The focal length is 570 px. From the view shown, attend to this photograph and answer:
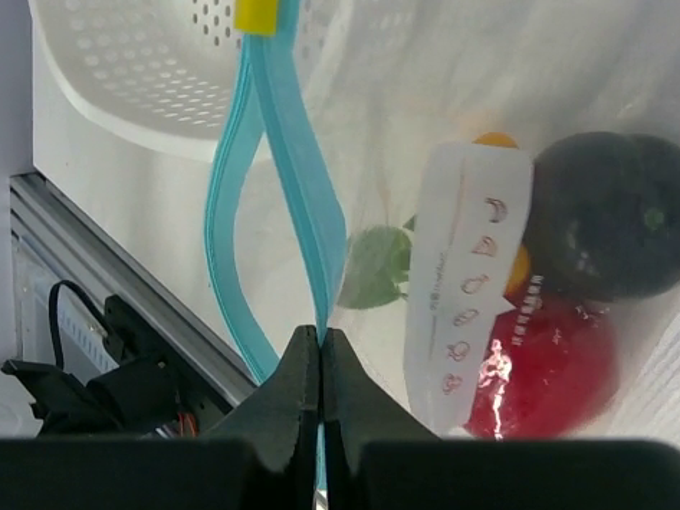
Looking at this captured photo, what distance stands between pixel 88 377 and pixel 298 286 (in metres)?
0.375

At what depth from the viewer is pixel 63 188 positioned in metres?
0.542

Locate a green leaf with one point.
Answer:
(373,266)

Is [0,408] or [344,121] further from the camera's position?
[0,408]

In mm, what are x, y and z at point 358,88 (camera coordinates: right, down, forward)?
(10, -87, 296)

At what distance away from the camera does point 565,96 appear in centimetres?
23.7

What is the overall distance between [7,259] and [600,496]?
0.765 meters

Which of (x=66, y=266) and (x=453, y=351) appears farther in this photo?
(x=66, y=266)

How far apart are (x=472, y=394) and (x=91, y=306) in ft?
1.348

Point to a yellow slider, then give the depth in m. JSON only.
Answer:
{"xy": [258, 0], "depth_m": 0.126}

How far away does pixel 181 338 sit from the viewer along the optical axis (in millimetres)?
473

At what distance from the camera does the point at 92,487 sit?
0.105ft

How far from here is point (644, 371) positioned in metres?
0.245

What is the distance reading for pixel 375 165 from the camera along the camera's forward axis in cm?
30.6

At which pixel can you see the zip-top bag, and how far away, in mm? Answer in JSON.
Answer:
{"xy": [437, 43], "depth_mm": 268}

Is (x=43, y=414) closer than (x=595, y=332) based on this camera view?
No

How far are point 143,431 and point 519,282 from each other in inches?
14.20

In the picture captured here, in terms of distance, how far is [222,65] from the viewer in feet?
1.156

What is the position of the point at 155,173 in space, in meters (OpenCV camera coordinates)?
(-0.144, -0.064, 0.436)

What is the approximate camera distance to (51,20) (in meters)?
0.326
